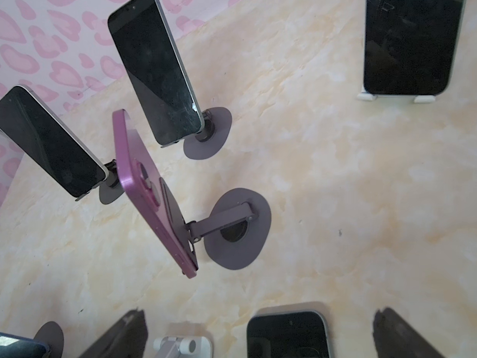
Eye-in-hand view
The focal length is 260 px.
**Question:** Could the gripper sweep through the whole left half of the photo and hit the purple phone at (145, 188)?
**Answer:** yes

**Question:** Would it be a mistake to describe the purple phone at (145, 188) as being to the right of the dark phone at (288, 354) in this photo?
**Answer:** yes

